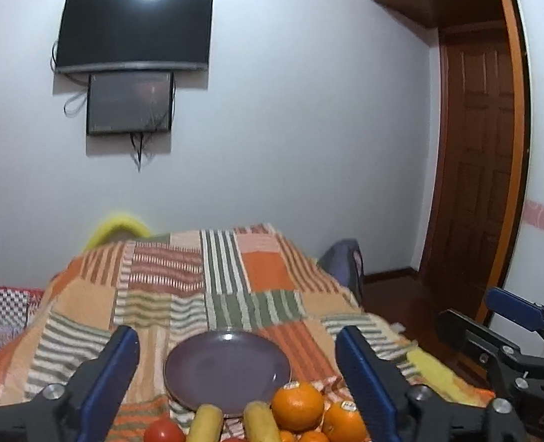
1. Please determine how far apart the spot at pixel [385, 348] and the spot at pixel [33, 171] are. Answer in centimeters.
Looks like 153.8cm.
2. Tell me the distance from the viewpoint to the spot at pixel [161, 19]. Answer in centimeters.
That's 114.5cm.
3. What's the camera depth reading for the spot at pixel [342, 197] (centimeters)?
Around 189.1cm.
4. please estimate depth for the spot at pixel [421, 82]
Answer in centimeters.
197.0cm from the camera.
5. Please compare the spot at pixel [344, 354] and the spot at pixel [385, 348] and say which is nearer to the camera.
I'd say the spot at pixel [344, 354].
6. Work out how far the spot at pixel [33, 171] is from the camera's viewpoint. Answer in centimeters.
About 111.7cm from the camera.
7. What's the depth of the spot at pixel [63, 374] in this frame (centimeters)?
33.7cm or so.
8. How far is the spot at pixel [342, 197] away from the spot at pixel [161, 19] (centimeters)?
It's about 143.4cm.
